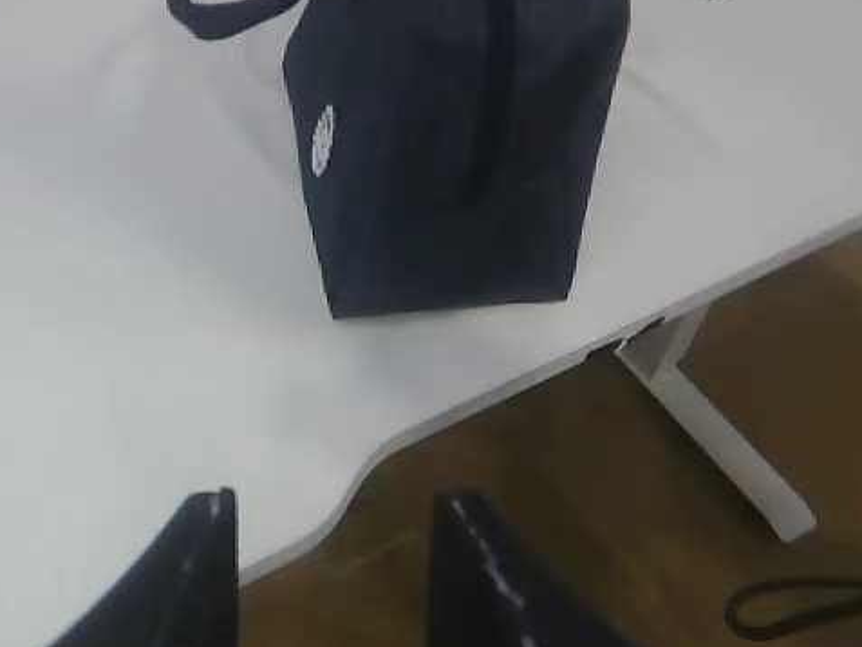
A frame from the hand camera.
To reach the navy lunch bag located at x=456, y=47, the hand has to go right.
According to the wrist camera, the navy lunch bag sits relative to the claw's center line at 0.052 m up.
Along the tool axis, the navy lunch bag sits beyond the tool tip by 0.247 m.
